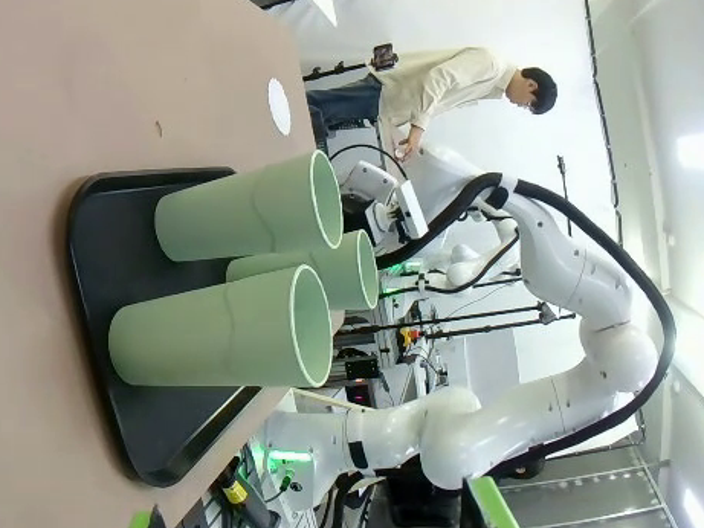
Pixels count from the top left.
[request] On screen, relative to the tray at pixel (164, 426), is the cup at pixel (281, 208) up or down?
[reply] up
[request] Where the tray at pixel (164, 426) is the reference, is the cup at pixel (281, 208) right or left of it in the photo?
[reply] right
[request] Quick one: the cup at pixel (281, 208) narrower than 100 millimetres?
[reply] Yes
